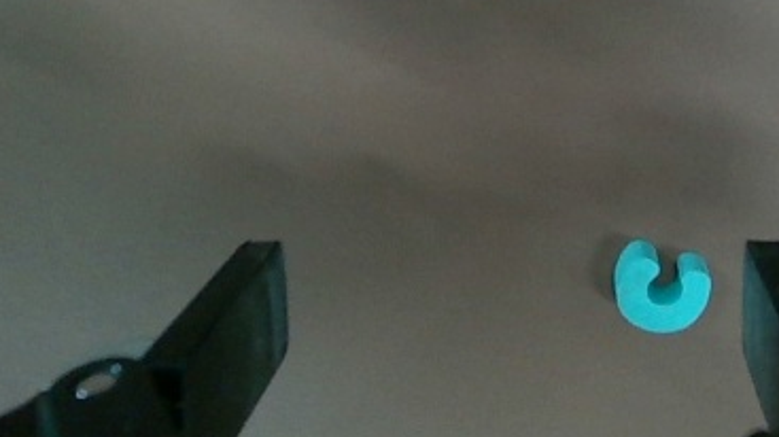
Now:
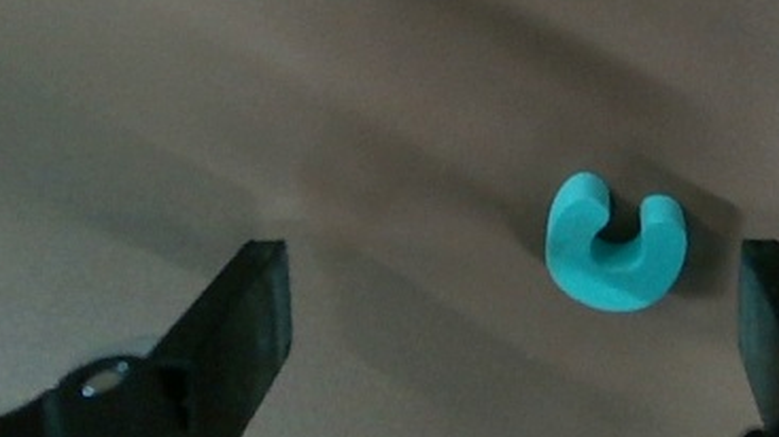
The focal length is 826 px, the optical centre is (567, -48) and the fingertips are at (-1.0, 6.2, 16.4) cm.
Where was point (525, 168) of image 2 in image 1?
[588, 216]
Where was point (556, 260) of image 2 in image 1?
[624, 299]
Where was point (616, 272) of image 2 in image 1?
[669, 307]
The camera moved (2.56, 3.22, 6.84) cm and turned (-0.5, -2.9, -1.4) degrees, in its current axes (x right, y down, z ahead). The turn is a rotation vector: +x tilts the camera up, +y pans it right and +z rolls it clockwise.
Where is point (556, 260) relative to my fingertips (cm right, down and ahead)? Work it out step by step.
Same point in image 1: (624, 299)
Lens distortion: small
Without the rotation = (624, 299) rotated by (0.5, 2.9, 1.4) degrees = (657, 294)
Parallax in x = 657 - 556 = 101 px
Pixels from centre = 657 - 567 = 90 px
Depth = (focal length × move right - pixels from centre × move ahead) / parallax = (826 × 2.56 - 90 × 6.84) / 101 = (2114.56 - 615.6) / 101 = 1498.96 / 101 = 14.8 cm
Right of the camera = (x - centre x) × depth / focal length = (556 - 567) × 14.8 / 826 = -0.2 cm
Down from the camera = (y - centre y) × depth / focal length = (260 - (-48)) × 14.8 / 826 = 5.5 cm
Offset = (right, down, depth) - fingertips = (-0.2, 5.5, 14.8) - (-1.0, 6.2, 16.4) = (0.8, -0.7, -1.6) cm
Between the fingers? yes
